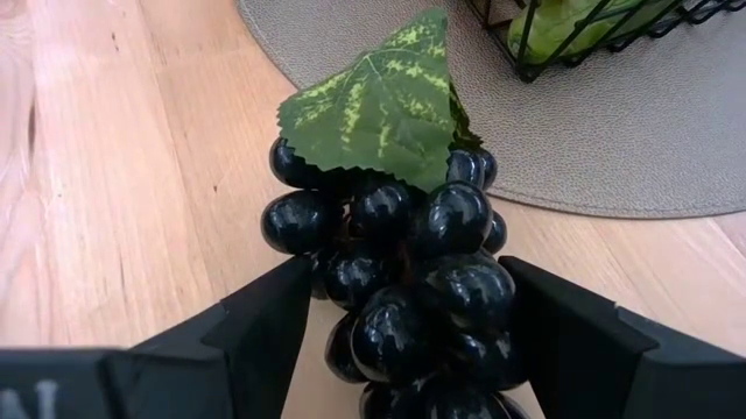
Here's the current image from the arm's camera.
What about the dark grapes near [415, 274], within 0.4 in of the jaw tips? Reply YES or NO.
NO
